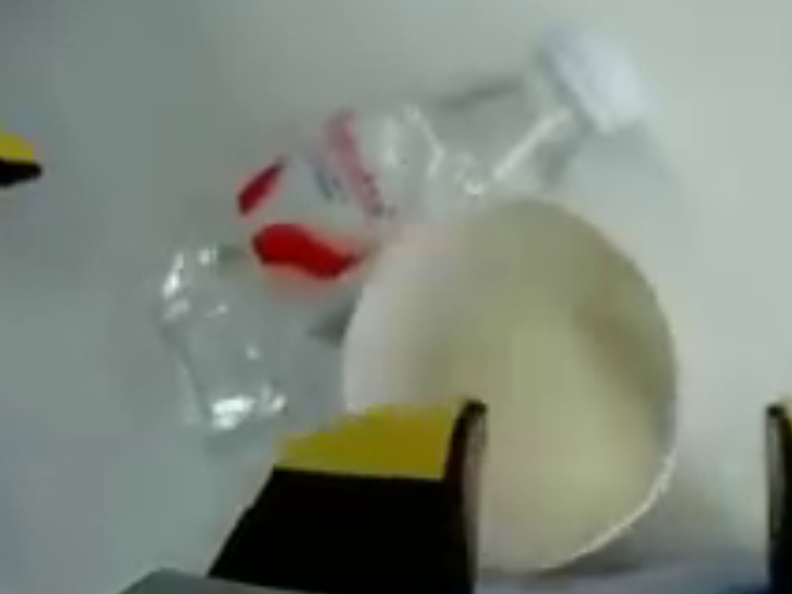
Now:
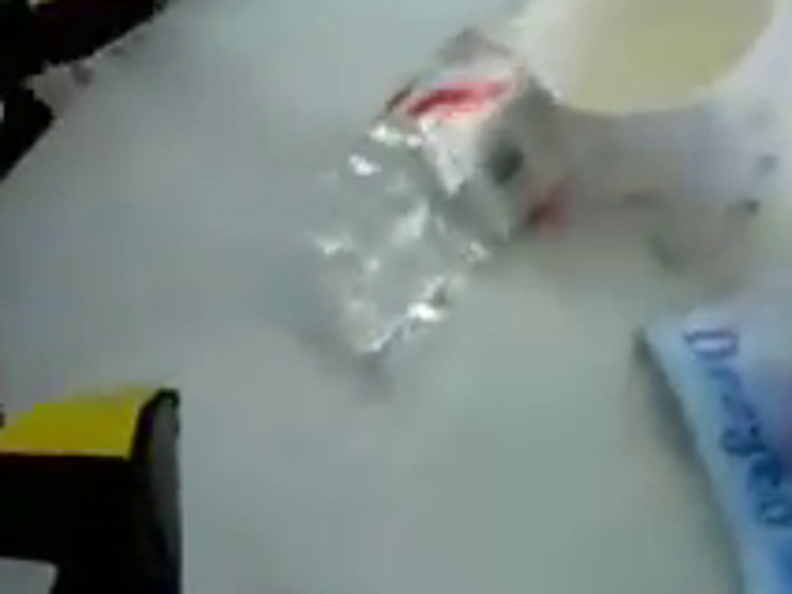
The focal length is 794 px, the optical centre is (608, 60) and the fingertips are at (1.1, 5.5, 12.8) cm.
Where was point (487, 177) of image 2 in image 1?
[326, 340]
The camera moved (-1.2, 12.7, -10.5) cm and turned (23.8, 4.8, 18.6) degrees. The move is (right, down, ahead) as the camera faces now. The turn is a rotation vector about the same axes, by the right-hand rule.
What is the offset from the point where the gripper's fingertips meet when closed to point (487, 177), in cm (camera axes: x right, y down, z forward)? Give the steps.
In image 1: (326, 340)
Lens distortion: noticeable, but triangulation still works here
Corrected for the turn = (326, 340) rotated by (-23.8, -4.8, -18.6) degrees = (351, 955)
Parallax in y = 955 - 177 = 778 px
Pixels from centre = 955 - 60 = 895 px
Depth = (focal length * move down - pixels from centre * move ahead) / parallax = (794 * 12.7 - 895 * (-10.5)) / 778 = (10083.8 - (-9397.5)) / 778 = 19481.3 / 778 = 25.0 cm
Right of the camera = (x - centre x) * depth / focal length = (487 - 608) * 25.0 / 794 = -3.8 cm
Down from the camera = (y - centre y) * depth / focal length = (177 - 60) * 25.0 / 794 = 3.7 cm
Offset = (right, down, depth) - fingertips = (-3.8, 3.7, 25.0) - (1.1, 5.5, 12.8) = (-4.9, -1.8, 12.2) cm
Between the fingers? no
